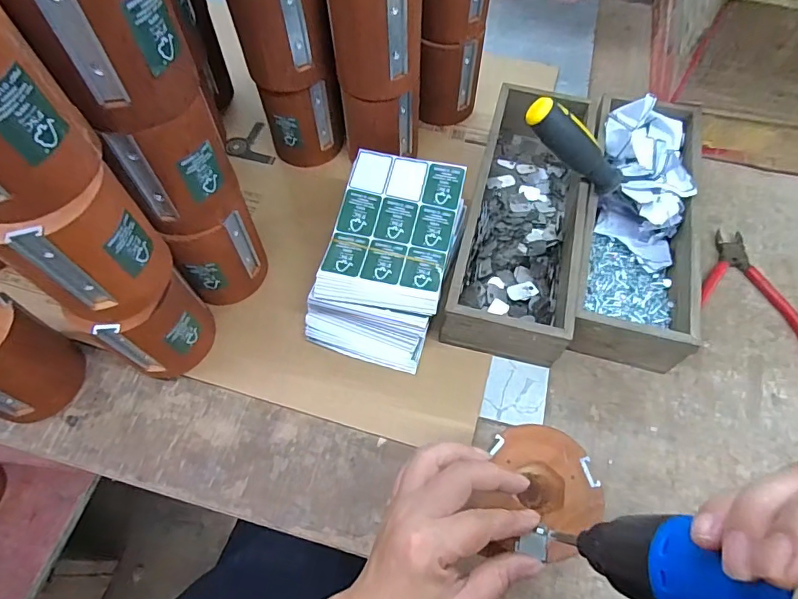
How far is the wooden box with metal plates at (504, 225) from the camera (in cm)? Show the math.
Endpoints: (541, 90), (477, 351)
Real span ≈ 26.0 cm
Apparent span = sqrt((541 - 477)^2 + (351 - 90)^2) = 269 px
Focal length ≈ 490 px
Distance from the camera = focal length * real span / apparent span = 490 * 26.0 / 269 = 47.4 cm
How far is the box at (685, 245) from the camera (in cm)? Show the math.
Endpoints: (664, 102), (632, 366)
Real span ≈ 25.4 cm
Apparent span = sqrt((664 - 632)^2 + (366 - 102)^2) = 266 px
Distance from the camera = focal length * real span / apparent span = 490 * 25.4 / 266 = 46.8 cm
